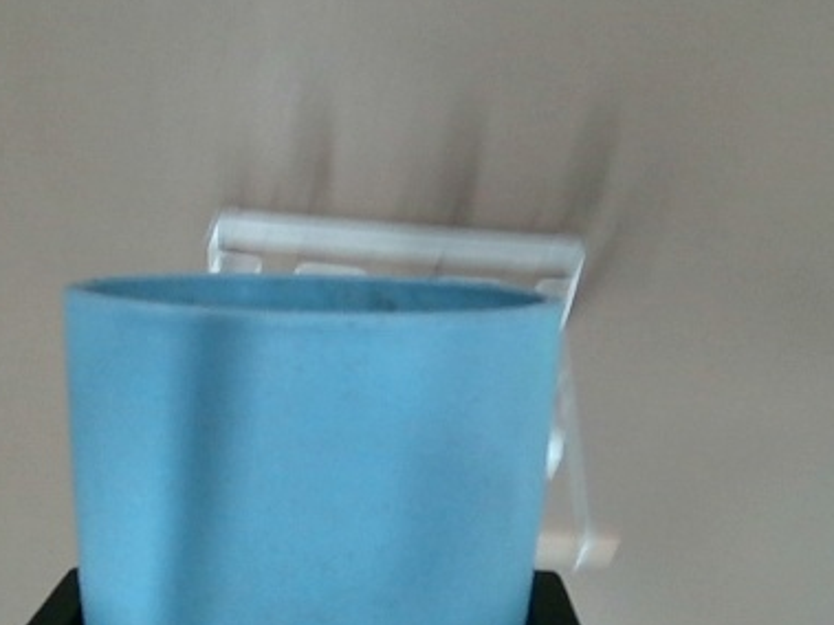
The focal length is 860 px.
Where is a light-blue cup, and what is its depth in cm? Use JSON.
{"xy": [306, 452], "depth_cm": 10.0}
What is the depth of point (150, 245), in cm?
54.3
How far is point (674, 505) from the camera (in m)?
0.685
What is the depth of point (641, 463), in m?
0.654
